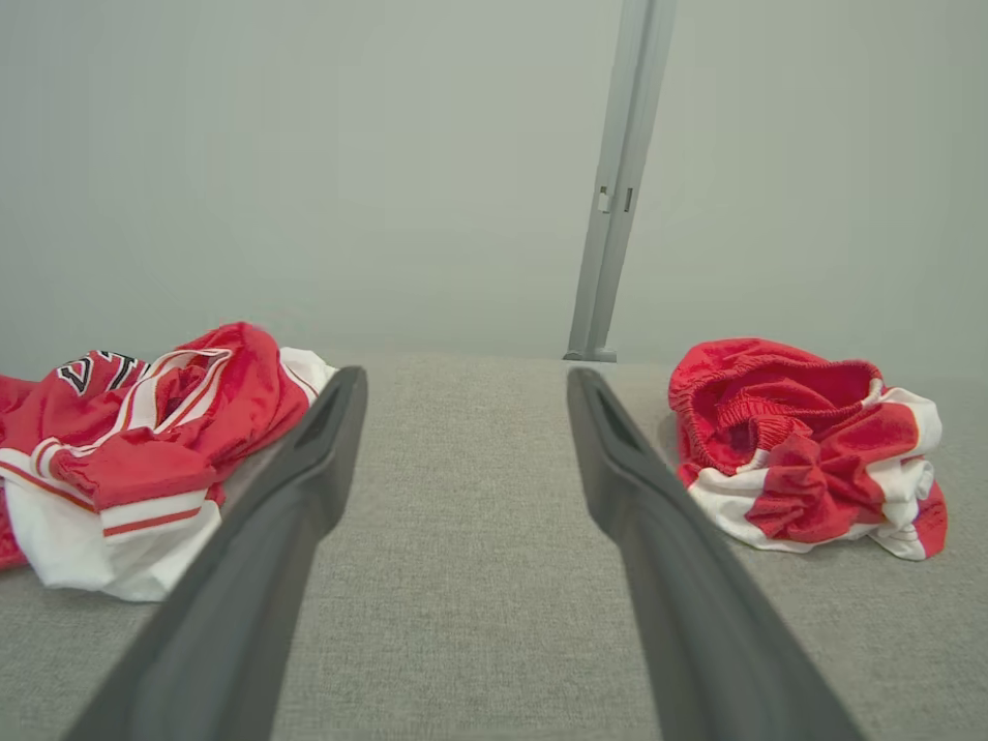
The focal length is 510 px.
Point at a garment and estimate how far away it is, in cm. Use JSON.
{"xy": [809, 462], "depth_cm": 27.0}
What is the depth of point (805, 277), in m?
0.807
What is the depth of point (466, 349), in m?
0.846
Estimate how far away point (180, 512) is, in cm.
24.4
